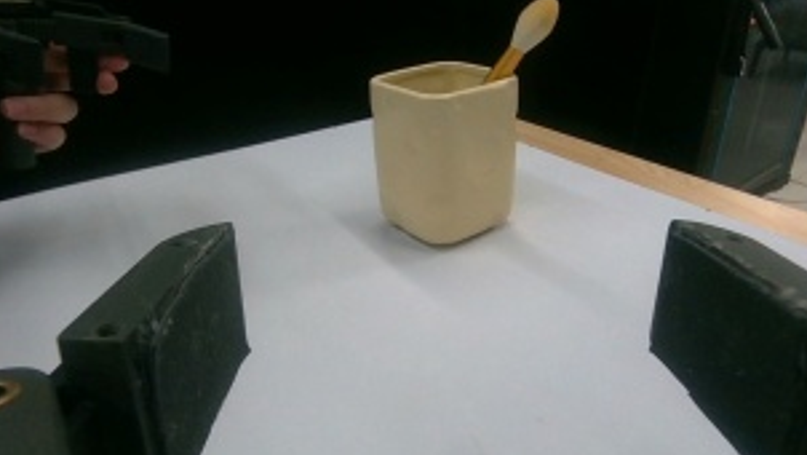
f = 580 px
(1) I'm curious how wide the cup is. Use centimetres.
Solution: 9.8 centimeters.
